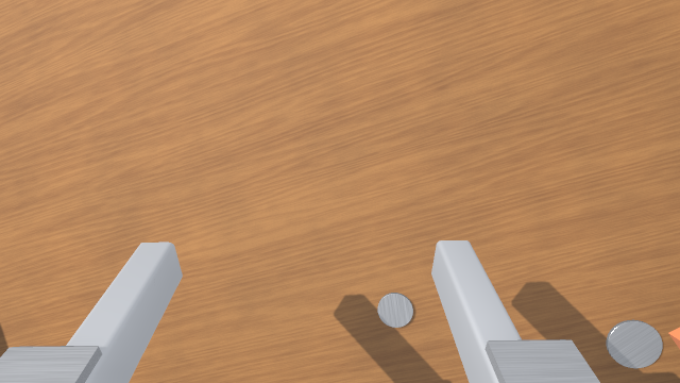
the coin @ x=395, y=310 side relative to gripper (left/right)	Right.
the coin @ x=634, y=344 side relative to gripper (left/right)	Right.
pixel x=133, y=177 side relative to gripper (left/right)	Left.
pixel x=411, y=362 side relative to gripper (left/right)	Right.
